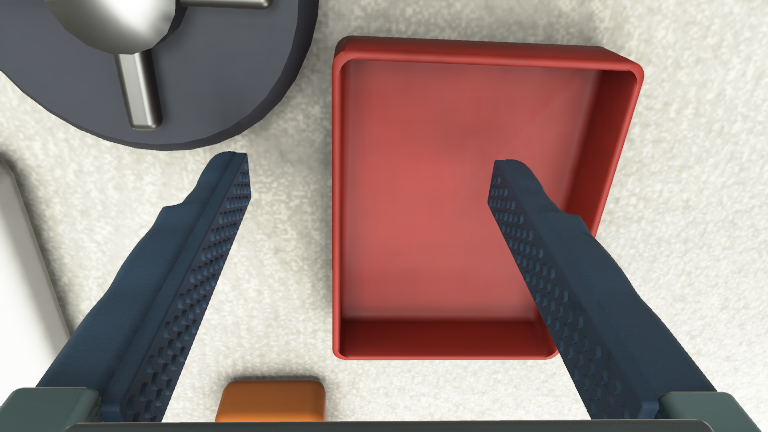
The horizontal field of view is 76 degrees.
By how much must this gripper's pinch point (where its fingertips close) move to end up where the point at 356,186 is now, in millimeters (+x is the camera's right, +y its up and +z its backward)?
(-7, -1, -33)

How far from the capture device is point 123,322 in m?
0.088

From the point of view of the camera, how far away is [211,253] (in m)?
0.119

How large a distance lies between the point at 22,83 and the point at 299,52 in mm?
88

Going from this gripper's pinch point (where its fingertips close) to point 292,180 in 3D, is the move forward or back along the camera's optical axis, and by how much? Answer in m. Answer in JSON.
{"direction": "forward", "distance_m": 0.033}

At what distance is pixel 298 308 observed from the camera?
0.234m

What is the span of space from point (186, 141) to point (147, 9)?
0.151ft

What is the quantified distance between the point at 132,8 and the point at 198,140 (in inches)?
1.86

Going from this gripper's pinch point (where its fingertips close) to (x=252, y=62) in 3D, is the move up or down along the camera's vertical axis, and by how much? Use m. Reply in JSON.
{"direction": "up", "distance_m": 0.036}

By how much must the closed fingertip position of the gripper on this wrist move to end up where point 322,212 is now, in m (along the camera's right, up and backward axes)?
(-0.022, -0.011, -0.041)

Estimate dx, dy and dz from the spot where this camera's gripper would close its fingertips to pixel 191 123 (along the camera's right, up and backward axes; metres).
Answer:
(-0.060, 0.018, 0.002)

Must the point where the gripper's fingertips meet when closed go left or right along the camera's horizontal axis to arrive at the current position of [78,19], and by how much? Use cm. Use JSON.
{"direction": "left", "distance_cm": 7.9}

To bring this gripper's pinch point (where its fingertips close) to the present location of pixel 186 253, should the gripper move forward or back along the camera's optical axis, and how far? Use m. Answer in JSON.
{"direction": "back", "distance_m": 0.058}

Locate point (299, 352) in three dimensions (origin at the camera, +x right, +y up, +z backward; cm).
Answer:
(-4.2, -6.8, -24.8)

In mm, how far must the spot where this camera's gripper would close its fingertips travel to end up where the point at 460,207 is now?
55

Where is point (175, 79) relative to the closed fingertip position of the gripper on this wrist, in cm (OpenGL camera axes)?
(-6.2, 3.1, 0.9)

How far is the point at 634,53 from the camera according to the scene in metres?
0.182

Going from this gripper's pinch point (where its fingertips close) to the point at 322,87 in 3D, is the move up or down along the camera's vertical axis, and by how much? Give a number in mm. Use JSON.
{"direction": "up", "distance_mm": 35}

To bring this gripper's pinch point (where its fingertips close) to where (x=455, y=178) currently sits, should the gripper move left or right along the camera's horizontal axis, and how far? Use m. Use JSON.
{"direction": "right", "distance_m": 0.033}

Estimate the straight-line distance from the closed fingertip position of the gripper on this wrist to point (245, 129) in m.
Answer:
0.048
